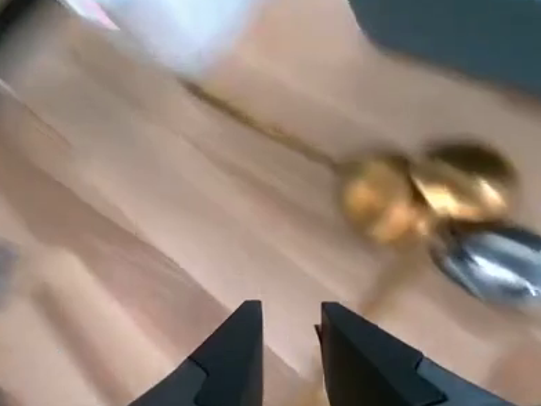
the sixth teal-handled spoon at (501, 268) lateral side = right
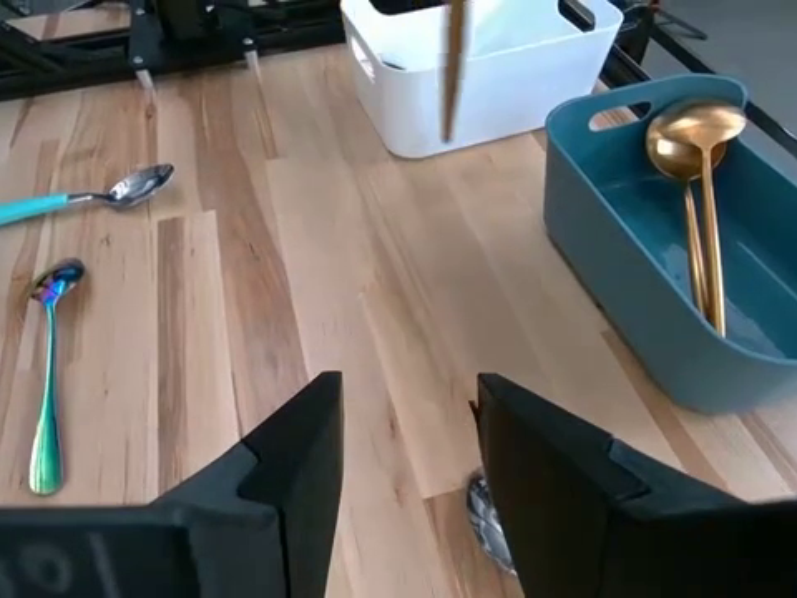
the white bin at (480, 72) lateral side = right
